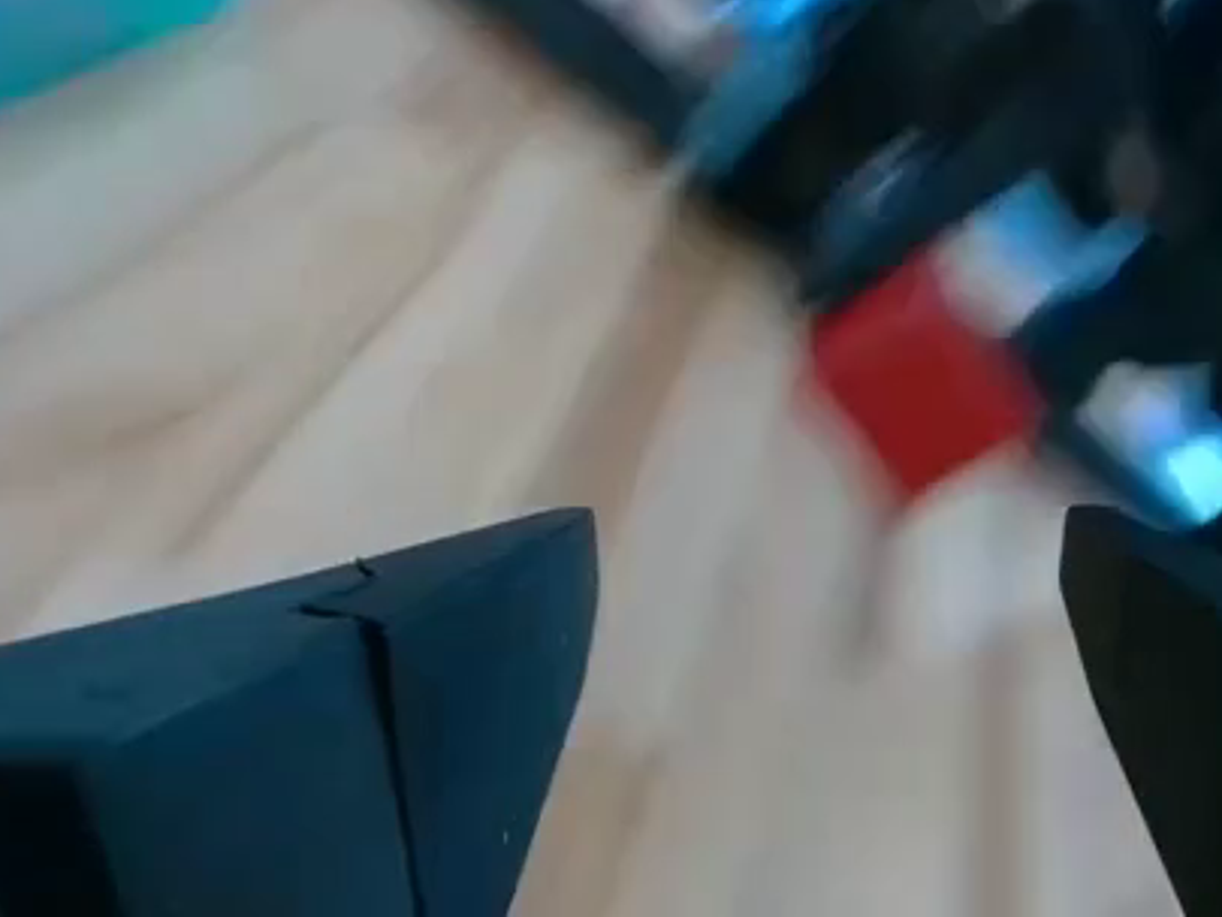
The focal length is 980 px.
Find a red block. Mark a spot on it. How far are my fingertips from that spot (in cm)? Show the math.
Where the fingertips would meet: at (833, 556), depth ≈ 11.0 cm
Red block: at (930, 390), depth ≈ 17.1 cm
Ahead = object depth - fingertip depth = 17.1 - 11.0 = 6.1 cm
Right of the fingertips ≈ 2.3 cm
Down from the fingertips ≈ -1.8 cm
Straight-line distance = √(ahead² + right² + down²) = √(6.1² + 2.3² + (-1.8)²) = 6.8 cm
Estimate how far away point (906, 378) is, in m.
0.171
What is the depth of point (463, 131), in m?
0.433
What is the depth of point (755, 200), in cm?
52.6
